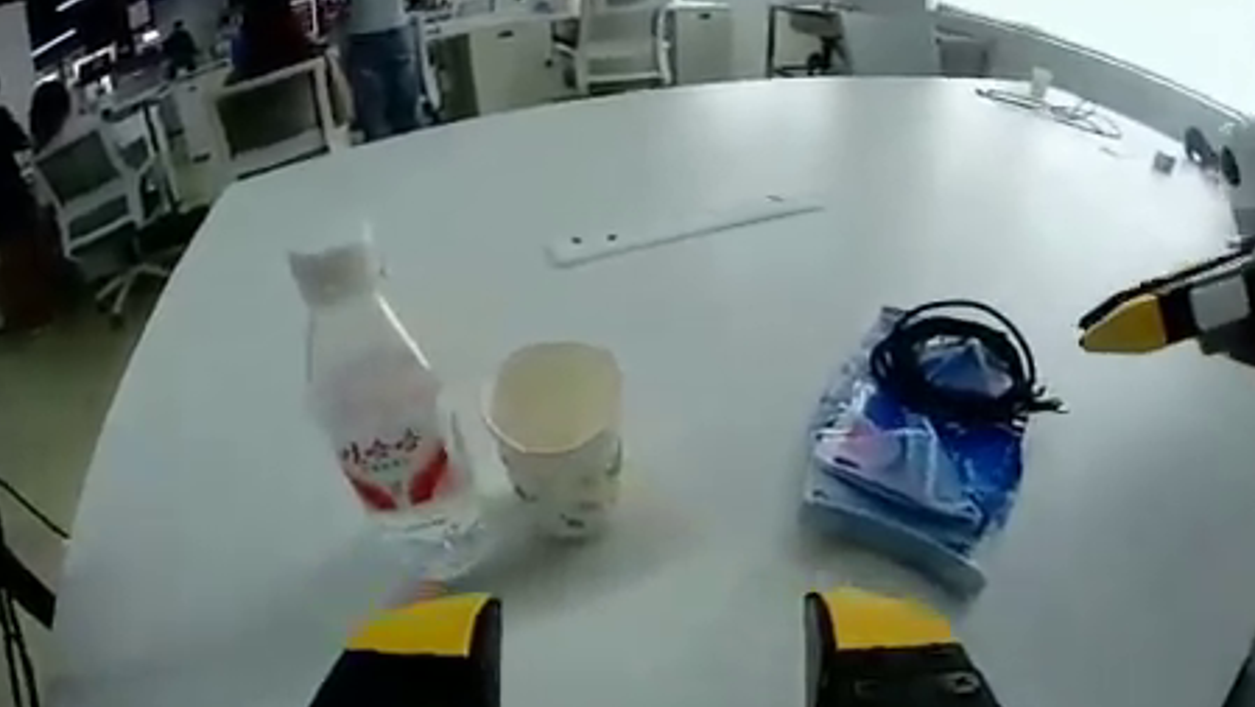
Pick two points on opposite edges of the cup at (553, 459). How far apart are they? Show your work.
Actual size ≈ 9.4 cm
Edges: (553, 345), (553, 537)
Apparent size = 537 - 345 = 192 px
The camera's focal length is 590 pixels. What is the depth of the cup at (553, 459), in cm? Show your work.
Depth = focal length · actual size / apparent size = 590 · 9.4 / 192 = 28.9 cm
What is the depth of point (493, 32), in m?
2.71
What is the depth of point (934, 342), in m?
0.35
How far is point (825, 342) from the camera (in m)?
0.41
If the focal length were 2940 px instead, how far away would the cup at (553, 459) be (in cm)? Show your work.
Depth = focal length · actual size / apparent size = 2940 · 9.4 / 192 = 143.9 cm
